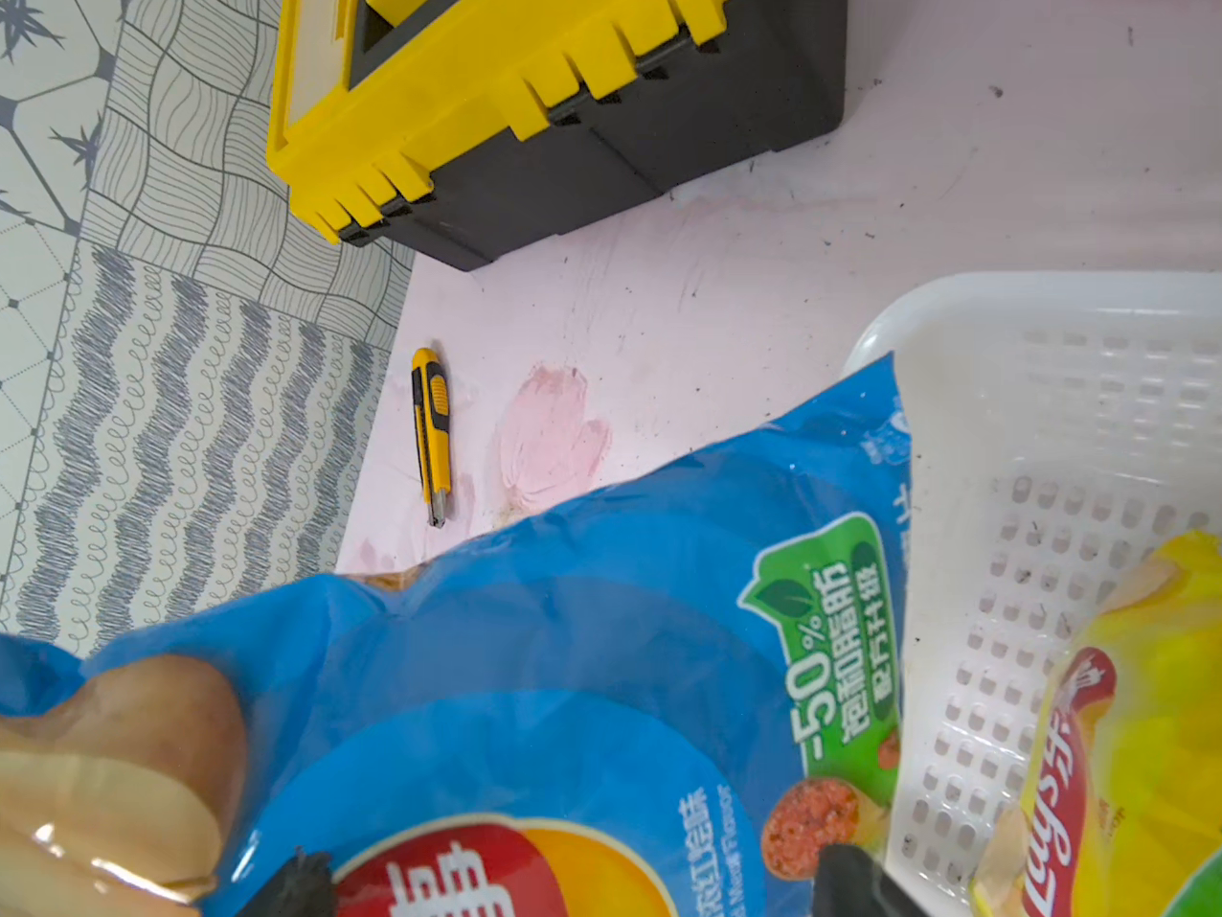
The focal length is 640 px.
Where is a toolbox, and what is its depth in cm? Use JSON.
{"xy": [502, 97], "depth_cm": 32.3}
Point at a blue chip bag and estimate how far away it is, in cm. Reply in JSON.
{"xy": [578, 824], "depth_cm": 11.5}
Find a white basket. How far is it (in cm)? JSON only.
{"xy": [1121, 408], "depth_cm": 23.1}
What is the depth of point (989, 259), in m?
0.305
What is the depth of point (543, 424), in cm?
49.3
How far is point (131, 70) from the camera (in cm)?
49.1
